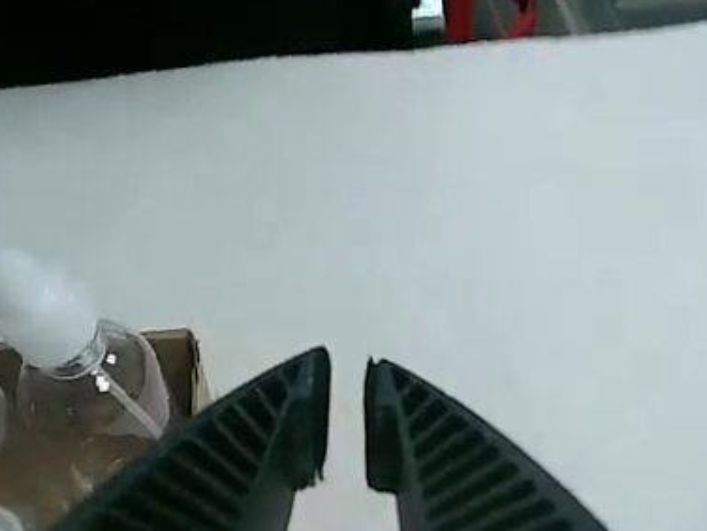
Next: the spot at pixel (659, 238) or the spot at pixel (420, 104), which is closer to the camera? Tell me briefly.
It looks like the spot at pixel (659, 238) is nearer.
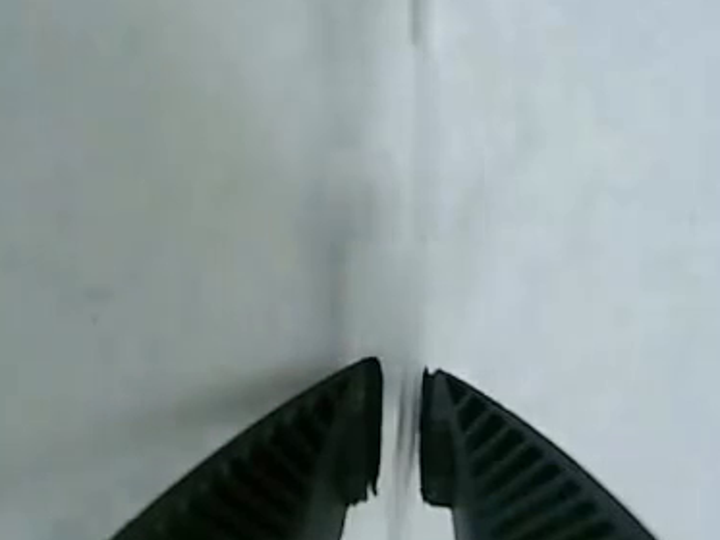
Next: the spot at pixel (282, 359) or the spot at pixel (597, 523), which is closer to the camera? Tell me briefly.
It looks like the spot at pixel (597, 523) is nearer.
